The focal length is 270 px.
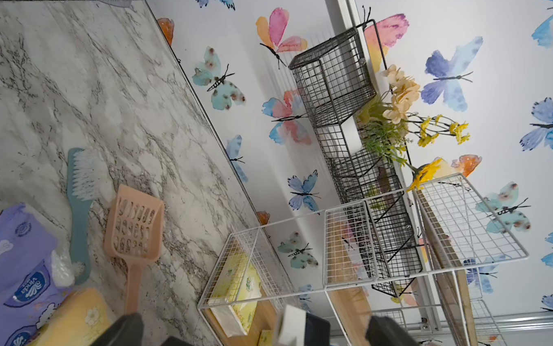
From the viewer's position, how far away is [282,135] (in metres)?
0.73

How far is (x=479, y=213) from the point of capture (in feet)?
2.43

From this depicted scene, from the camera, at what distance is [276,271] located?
0.84 metres

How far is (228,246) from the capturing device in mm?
621

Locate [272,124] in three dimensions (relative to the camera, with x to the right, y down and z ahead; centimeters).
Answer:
(-1.3, -11.7, 71.7)

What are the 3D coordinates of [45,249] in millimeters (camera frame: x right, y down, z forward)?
(-230, 71, 255)

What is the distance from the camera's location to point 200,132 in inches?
25.65

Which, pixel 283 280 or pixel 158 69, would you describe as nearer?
pixel 158 69

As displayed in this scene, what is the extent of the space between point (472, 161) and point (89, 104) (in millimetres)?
797

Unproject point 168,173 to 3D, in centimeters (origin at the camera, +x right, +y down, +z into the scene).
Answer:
(-20.7, 0.1, 51.0)

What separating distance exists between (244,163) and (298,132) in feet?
0.58

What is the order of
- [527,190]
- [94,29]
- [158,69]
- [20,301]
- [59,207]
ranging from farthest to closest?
1. [527,190]
2. [158,69]
3. [94,29]
4. [59,207]
5. [20,301]

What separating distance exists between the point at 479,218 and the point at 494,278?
22.4 centimetres

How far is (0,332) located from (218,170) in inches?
19.60

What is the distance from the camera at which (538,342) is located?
830 mm

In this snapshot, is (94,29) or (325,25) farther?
(325,25)

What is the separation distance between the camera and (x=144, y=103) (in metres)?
0.50

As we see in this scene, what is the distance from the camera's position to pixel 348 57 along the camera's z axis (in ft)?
1.92

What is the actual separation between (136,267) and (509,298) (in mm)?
1030

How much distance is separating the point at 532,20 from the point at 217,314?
2.514 feet

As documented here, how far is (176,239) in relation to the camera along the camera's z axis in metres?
0.48

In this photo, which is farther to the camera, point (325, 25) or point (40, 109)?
point (325, 25)

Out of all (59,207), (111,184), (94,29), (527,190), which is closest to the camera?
(59,207)
